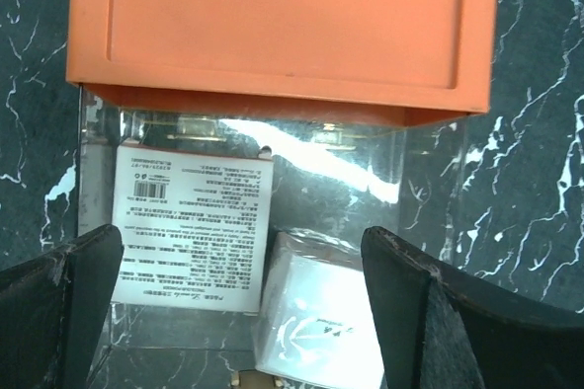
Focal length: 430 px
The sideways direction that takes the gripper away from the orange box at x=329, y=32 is left.
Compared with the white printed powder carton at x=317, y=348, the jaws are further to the left in the image.
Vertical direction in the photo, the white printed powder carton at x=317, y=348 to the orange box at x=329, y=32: up.
